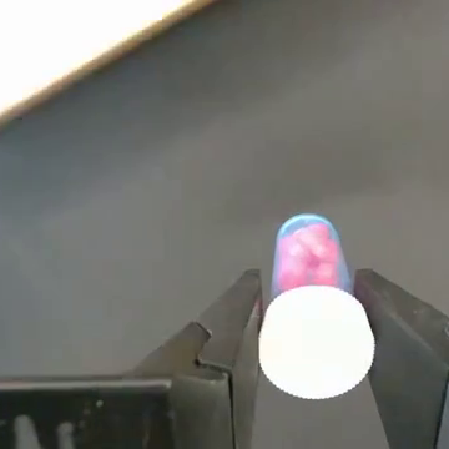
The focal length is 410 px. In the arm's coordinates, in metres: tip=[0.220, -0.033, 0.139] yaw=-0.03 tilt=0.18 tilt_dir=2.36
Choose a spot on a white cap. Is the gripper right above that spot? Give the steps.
White cap: pixel (316, 334)
Where the gripper would land: (319, 291)
Gap right in the image ≈ 0.000 m
Gap up in the image ≈ 0.002 m
Image right, in the arm's axes = (cos(yaw), sin(yaw)) = (cos(-0.03), sin(-0.03)) = (1.000, -0.030)
Image up, in the arm's axes = (-sin(yaw), cos(yaw)) = (0.030, 1.000)
Move = gap right × image right + gap up × image up = 0.000 × (1.000, -0.030) + 0.002 × (0.030, 1.000) = (0.000, 0.002) m
Goal = tip + move = (0.220, -0.033) + (0.000, 0.002) = (0.220, -0.031) m
Length of the move = √(0.000² + 0.002²) = 0.002 m
Lined up (within 0.02 m)? 0.002 < 0.02, so yes
